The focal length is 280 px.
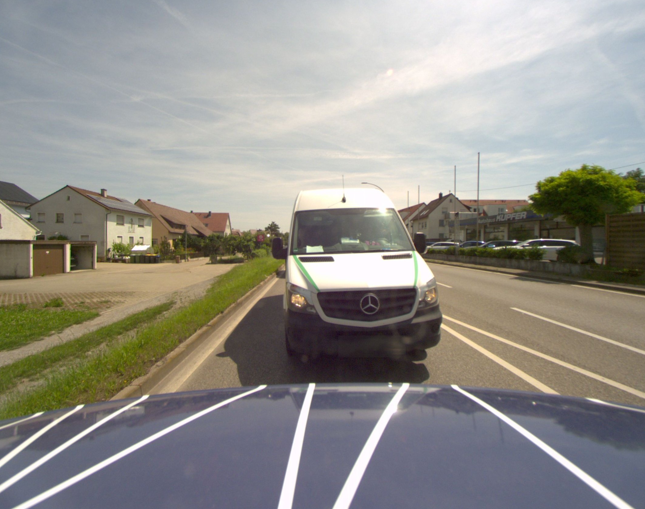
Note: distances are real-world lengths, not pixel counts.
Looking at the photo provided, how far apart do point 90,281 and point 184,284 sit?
23.8 feet

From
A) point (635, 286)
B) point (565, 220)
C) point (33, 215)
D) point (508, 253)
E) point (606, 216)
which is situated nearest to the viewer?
point (635, 286)

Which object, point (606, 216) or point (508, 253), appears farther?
point (508, 253)

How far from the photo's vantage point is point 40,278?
60.3 feet

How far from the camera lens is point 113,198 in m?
39.4

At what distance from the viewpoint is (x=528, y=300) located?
25.3 feet

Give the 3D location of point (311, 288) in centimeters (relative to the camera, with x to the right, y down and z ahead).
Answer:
(-14, 39, 322)

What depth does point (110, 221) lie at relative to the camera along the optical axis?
3357 cm

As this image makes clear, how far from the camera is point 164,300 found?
10.4m

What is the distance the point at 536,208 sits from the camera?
11.8 m

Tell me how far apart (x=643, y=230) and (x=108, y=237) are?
43.8 m

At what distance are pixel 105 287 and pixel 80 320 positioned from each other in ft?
25.1

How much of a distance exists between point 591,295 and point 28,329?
48.6ft

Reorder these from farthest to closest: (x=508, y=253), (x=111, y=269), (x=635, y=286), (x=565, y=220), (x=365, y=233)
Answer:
(x=111, y=269), (x=508, y=253), (x=565, y=220), (x=635, y=286), (x=365, y=233)

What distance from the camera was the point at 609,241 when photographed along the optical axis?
9.55 meters

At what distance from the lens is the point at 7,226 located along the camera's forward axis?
2151cm

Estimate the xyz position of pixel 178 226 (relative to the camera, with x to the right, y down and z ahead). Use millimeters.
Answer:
(-28168, -5570, 52647)

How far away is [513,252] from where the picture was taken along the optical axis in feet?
47.4

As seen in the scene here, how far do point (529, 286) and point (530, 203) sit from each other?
420 cm

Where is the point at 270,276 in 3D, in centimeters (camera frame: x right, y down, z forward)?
(-241, 99, 1261)

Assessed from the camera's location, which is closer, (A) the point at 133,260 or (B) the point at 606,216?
(B) the point at 606,216

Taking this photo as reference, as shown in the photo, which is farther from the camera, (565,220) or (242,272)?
(242,272)

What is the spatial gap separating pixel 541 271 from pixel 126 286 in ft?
65.5
